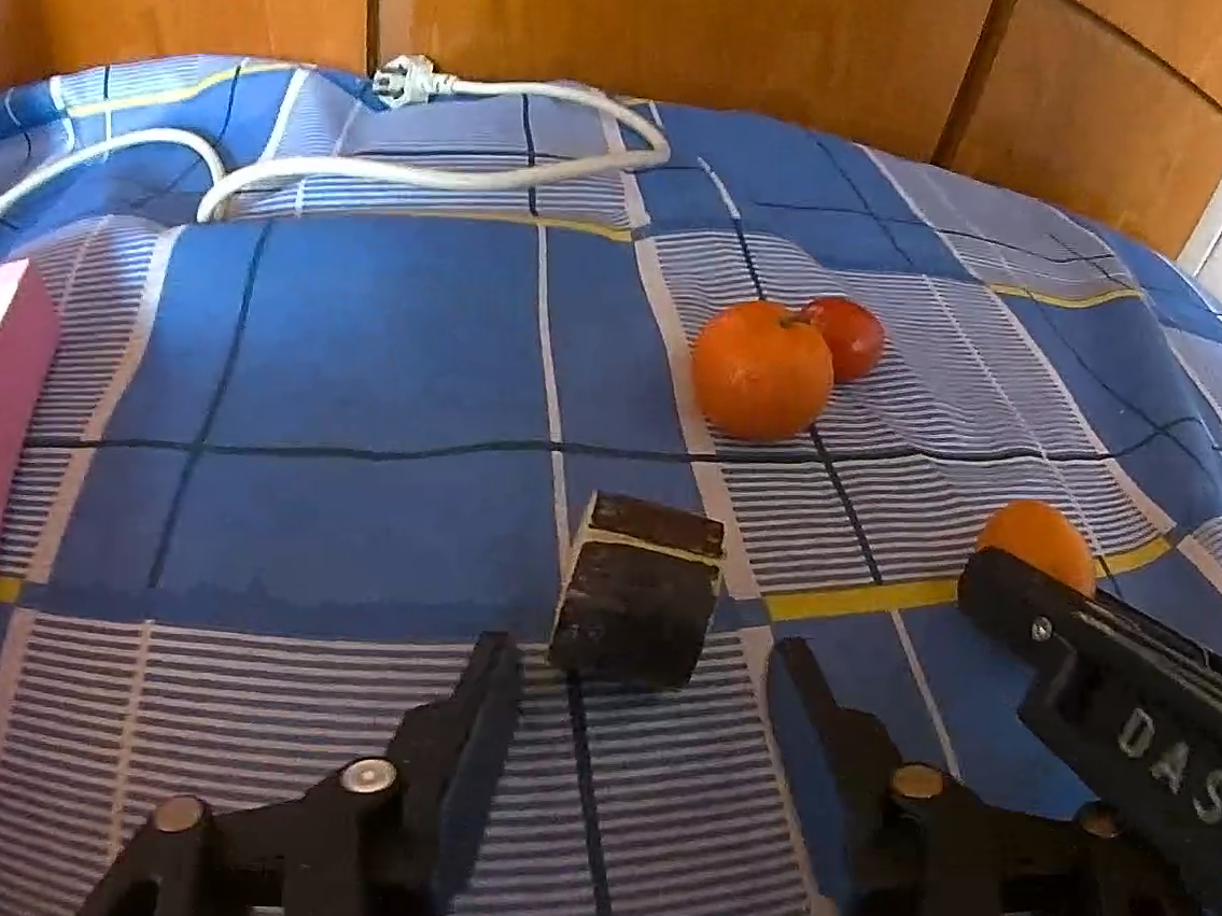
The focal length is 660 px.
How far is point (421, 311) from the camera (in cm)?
18.7
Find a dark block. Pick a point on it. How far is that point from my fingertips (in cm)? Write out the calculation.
Where the fingertips would meet: pixel (639, 648), depth ≈ 13.1 cm
Dark block: pixel (635, 604), depth ≈ 11.0 cm
Ahead = object depth - fingertip depth = 11.0 - 13.1 = -2.1 cm
Right of the fingertips ≈ -0.1 cm
Down from the fingertips ≈ -1.3 cm
Distance = √(ahead² + right² + down²) = √((-2.1)² + (-0.1)² + (-1.3)²) = 2.5 cm
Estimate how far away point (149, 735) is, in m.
0.096
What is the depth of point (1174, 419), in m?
0.222
